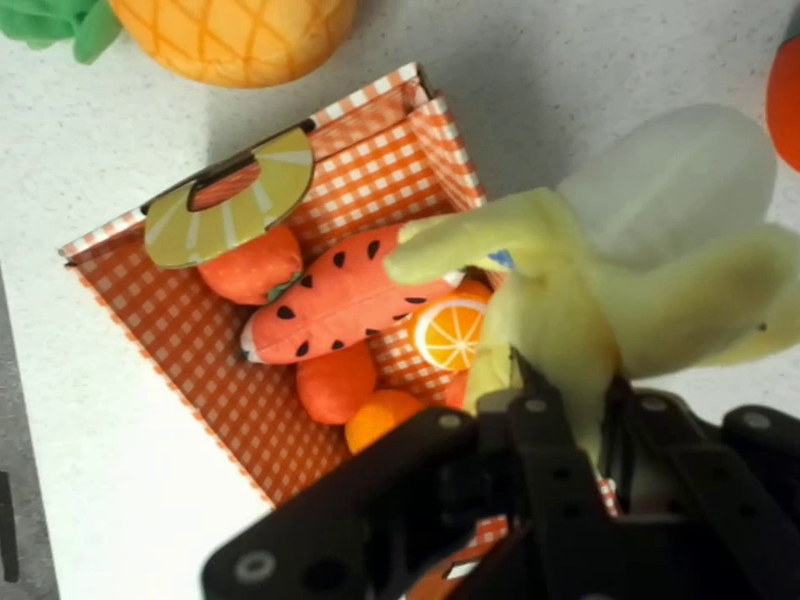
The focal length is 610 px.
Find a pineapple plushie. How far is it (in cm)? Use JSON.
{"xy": [231, 42], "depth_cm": 24.5}
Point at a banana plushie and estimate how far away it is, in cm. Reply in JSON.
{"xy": [609, 309], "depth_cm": 16.5}
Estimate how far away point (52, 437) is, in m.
0.451
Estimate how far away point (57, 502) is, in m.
0.483
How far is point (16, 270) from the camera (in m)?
0.382
